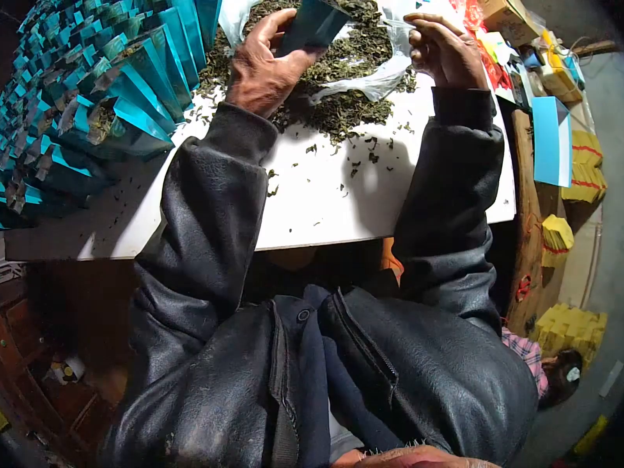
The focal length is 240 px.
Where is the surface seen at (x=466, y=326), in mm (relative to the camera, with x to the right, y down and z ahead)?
(161, 97, 197)

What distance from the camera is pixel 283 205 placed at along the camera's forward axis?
0.294 m

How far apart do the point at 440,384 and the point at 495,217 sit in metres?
0.356

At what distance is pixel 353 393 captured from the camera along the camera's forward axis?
155mm

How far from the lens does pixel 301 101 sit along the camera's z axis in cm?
27.8

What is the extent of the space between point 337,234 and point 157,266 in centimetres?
21.8

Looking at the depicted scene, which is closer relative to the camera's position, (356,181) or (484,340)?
(484,340)

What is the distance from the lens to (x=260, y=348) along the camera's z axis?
202 millimetres

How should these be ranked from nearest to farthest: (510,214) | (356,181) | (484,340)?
(484,340) → (356,181) → (510,214)

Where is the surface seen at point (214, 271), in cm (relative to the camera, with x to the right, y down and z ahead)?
(-9.3, 3.7, 21.5)

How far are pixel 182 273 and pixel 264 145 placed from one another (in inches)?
5.82

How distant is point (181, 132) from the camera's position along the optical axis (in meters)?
0.265

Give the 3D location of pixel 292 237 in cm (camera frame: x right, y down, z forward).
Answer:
(-2.4, 0.4, 29.8)

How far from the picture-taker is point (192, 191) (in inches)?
7.72

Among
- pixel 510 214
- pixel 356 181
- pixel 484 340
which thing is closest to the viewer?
pixel 484 340

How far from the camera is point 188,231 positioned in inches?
7.92

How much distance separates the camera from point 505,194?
35.2 cm

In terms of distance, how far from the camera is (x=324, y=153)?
0.295 meters

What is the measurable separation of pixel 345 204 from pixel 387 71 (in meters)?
0.204

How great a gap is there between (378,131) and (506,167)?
1.006ft

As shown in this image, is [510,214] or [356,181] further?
[510,214]

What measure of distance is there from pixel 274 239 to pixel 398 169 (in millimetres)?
194
